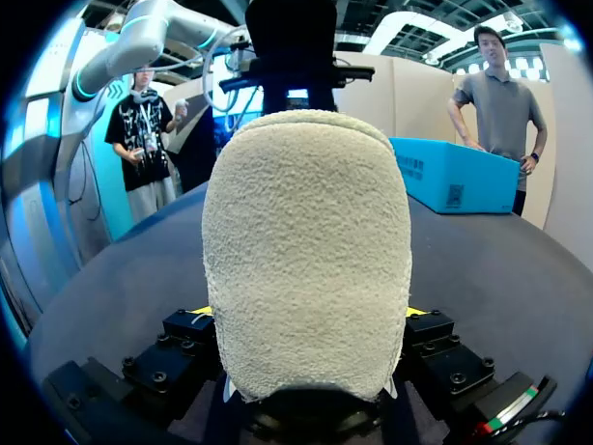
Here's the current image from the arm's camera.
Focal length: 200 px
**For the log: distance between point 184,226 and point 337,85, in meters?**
0.328 m

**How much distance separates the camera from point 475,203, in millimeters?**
309 mm

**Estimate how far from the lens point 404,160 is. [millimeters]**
453 mm

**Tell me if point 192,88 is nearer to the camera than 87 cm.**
no

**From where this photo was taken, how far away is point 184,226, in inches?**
13.1 in

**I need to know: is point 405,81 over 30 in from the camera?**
yes

